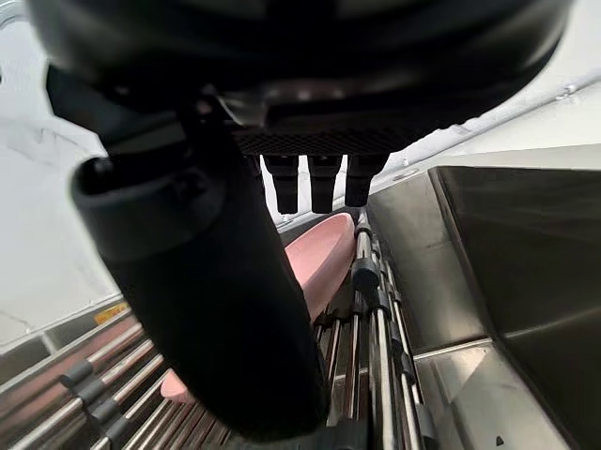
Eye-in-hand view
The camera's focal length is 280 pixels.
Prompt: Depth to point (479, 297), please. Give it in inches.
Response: 11.2 inches

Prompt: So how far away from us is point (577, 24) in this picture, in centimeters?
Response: 35.1 centimeters

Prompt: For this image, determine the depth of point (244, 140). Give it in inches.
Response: 2.7 inches

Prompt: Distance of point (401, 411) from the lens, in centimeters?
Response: 7.9 centimeters

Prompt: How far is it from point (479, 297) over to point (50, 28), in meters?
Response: 0.337 meters

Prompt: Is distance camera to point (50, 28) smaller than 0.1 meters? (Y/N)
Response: Y

